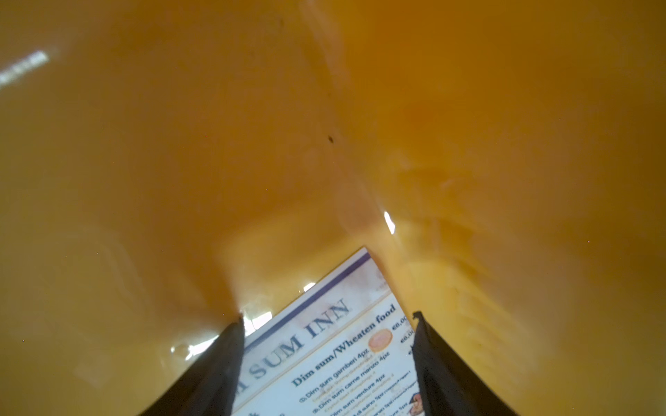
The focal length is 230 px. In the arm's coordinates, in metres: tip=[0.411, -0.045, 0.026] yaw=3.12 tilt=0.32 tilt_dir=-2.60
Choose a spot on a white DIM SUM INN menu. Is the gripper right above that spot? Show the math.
White DIM SUM INN menu: pixel (329, 361)
Going straight down, the gripper lands at: (321, 314)
Offset right in the image ≈ 0.005 m
Offset up in the image ≈ -0.027 m
Image right, in the arm's axes = (cos(yaw), sin(yaw)) = (cos(3.12), sin(3.12)) = (-1.000, 0.022)
Image up, in the arm's axes = (-sin(yaw), cos(yaw)) = (-0.022, -1.000)
Move = offset right × image right + offset up × image up = 0.005 × (-1.000, 0.022) + (-0.027) × (-0.022, -1.000) = (-0.004, 0.027) m
Goal = tip + move = (0.411, -0.045) + (-0.004, 0.027) = (0.407, -0.018) m
Length of the move = √((-0.004)² + 0.027²) = 0.027 m
Lined up (within 0.02 m)? 0.027 ≥ 0.02, so no
